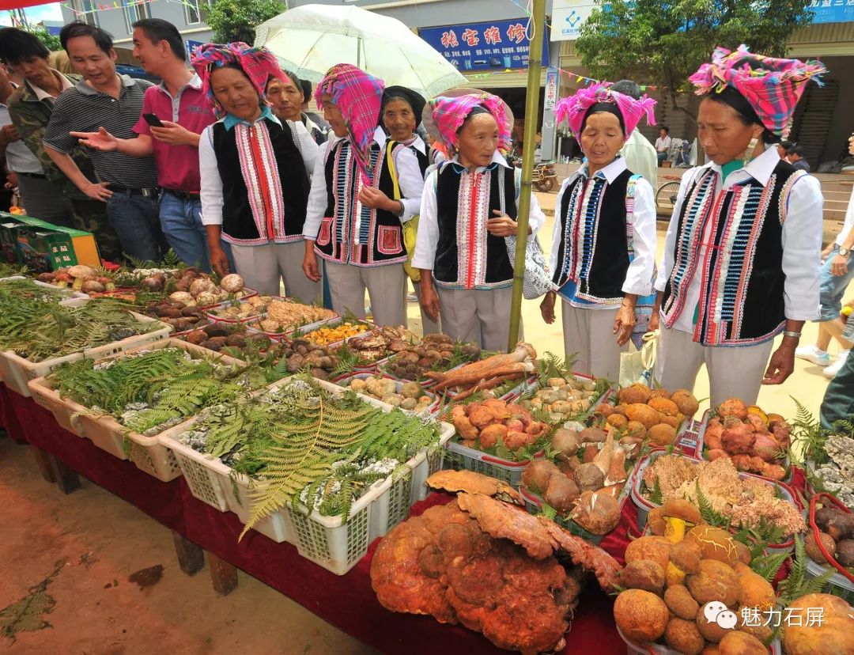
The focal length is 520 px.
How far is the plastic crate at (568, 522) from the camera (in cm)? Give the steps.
Opposite edges: (520, 495), (628, 500)
Physical span ~ 30.2 cm
Span in the image = sqrt((628 - 520)**2 + (500 - 495)**2) = 108 px
Distance from the camera = focal length * physical span / span in the image = 520 * 30.2 / 108 = 145.4 cm
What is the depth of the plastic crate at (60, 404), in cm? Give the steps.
Opposite edges: (30, 381), (86, 435)
Physical span ~ 30.9 cm
Span in the image = sqrt((86 - 30)**2 + (435 - 381)**2) = 78 px
Distance from the camera = focal length * physical span / span in the image = 520 * 30.9 / 78 = 206.0 cm
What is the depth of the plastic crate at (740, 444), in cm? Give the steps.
Opposite edges: (702, 425), (789, 454)
Physical span ~ 30.2 cm
Span in the image = sqrt((789 - 702)**2 + (454 - 425)**2) = 92 px
Distance from the camera = focal length * physical span / span in the image = 520 * 30.2 / 92 = 170.7 cm
